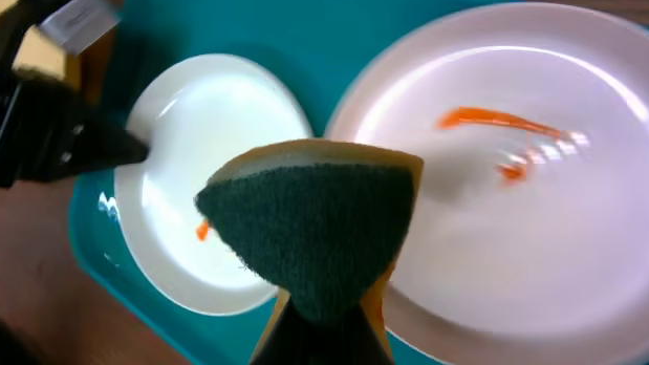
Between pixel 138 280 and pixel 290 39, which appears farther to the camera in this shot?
pixel 138 280

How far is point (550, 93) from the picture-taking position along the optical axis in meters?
0.172

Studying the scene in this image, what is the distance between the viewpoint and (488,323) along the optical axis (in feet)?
0.621

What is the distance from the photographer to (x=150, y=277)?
28.0cm

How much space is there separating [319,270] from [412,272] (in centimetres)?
14.8

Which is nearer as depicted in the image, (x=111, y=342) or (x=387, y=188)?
(x=387, y=188)

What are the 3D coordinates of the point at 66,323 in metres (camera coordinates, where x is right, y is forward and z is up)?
(-0.274, 0.355, -0.150)

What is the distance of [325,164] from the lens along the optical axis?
7.3 cm

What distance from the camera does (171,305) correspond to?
287mm

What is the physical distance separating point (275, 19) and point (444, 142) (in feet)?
0.483

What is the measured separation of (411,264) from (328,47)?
0.149 m

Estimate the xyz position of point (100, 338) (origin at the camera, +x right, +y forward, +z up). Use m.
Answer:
(-0.223, 0.333, -0.155)

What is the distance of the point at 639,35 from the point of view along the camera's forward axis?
151 mm

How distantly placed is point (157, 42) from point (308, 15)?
0.474 ft

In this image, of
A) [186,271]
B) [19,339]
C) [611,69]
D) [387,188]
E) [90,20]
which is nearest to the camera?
[387,188]

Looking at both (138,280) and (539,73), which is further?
(138,280)

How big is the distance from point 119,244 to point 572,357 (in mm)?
348

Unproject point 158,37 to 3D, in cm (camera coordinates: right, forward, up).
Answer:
(-14.2, 28.8, 12.4)

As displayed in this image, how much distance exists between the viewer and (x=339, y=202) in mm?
72

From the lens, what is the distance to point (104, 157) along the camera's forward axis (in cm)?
25.2

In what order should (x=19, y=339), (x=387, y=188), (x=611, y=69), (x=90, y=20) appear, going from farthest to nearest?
(x=19, y=339)
(x=90, y=20)
(x=611, y=69)
(x=387, y=188)

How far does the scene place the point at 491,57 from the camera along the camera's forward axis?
17.6 cm

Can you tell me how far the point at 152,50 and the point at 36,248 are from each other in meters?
0.268
